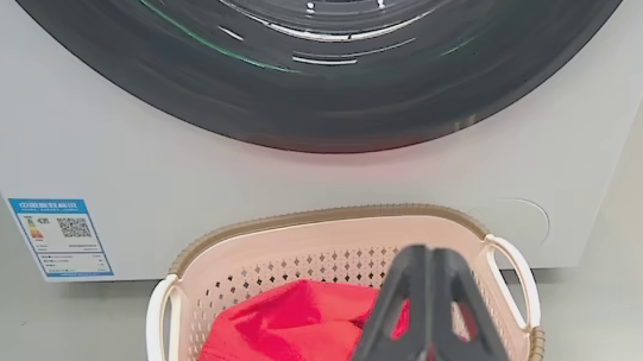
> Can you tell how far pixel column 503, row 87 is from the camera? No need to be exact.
44 cm.
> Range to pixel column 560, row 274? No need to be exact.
68 cm.
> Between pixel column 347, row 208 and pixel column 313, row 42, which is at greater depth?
Pixel column 347, row 208.
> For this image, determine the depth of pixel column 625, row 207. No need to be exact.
77 cm.
